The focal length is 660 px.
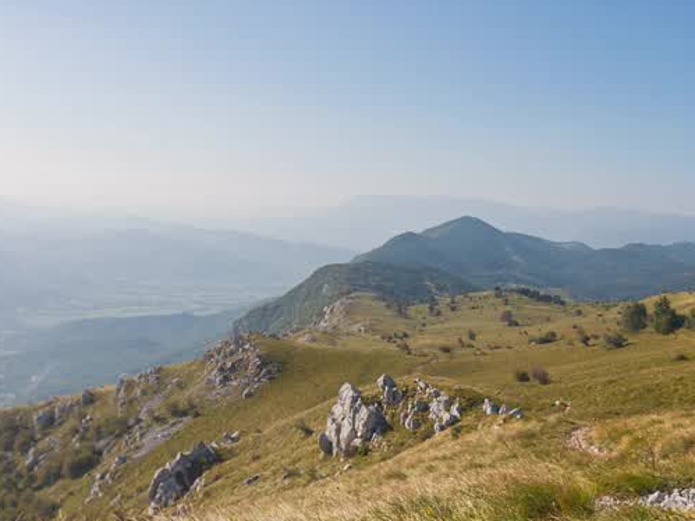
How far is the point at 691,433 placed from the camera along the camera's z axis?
1656cm

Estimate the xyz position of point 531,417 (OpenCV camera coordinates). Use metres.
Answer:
(11.44, 9.70, 38.05)

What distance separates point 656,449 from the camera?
50.2ft

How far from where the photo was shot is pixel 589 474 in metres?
9.33

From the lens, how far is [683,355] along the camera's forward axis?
59785 millimetres

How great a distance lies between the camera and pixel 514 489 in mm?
7601

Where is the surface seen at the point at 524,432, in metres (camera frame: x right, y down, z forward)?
(7.99, 7.73, 27.62)

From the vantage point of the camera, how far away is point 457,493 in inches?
311

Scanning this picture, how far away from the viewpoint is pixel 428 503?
758 cm

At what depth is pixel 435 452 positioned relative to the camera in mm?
29592

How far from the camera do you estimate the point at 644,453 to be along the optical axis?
14635 mm
